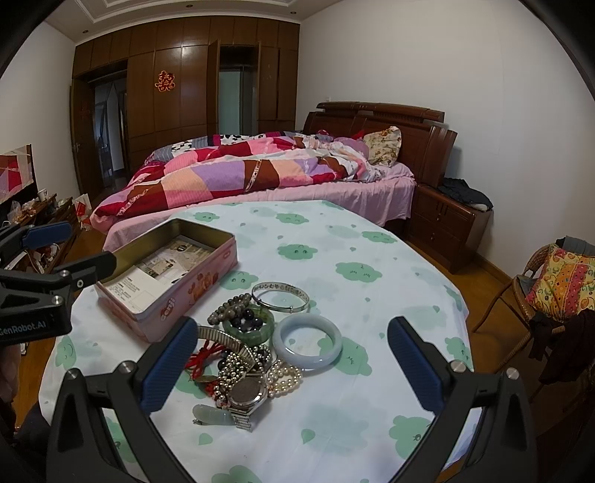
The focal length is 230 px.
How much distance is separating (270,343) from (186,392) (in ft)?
0.345

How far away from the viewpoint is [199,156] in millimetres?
1139

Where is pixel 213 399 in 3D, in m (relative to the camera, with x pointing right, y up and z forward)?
(-0.070, -0.133, 0.169)

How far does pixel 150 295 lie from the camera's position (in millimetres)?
274

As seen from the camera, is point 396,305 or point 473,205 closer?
point 396,305

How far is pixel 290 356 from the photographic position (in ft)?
0.667

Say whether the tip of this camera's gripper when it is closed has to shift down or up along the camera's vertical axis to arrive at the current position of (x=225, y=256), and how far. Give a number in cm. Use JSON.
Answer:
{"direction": "up", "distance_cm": 3.2}

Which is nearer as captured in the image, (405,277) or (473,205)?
(405,277)

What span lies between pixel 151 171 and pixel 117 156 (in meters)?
3.849

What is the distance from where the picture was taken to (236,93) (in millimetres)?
3274

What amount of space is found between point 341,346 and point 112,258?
221 millimetres

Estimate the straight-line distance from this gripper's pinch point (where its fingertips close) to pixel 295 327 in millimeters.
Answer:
134

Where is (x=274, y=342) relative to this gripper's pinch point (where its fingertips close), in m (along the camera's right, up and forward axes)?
(-0.017, -0.053, 0.089)

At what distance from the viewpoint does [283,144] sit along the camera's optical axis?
56.73 inches

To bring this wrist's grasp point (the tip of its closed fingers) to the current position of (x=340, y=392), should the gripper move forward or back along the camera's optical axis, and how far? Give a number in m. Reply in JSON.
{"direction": "forward", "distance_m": 0.050}

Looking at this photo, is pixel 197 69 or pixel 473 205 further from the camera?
pixel 197 69

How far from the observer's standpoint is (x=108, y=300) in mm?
215

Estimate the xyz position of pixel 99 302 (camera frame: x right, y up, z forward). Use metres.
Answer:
(-0.279, -0.072, 0.240)

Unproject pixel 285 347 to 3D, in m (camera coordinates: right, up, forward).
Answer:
(-0.005, -0.092, 0.210)

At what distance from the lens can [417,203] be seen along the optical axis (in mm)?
1443

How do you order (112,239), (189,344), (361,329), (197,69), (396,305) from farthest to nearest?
(197,69) > (112,239) > (396,305) > (361,329) > (189,344)

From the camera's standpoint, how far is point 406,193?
1423mm

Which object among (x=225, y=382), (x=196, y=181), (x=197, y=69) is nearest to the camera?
(x=225, y=382)

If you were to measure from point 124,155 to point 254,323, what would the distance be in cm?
513.9

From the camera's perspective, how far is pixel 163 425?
13.6 cm

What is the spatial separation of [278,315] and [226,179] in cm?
88.1

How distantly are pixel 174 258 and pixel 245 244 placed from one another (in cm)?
12.9
